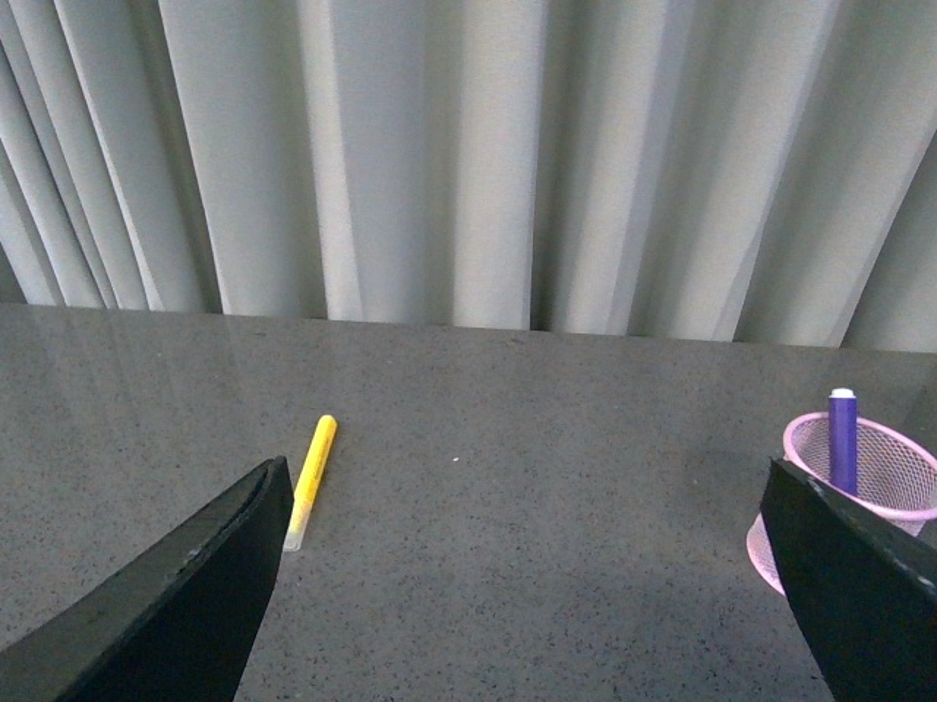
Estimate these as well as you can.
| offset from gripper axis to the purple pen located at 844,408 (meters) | right by 0.232 and down by 0.143 |
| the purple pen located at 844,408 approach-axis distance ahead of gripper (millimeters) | 228 |
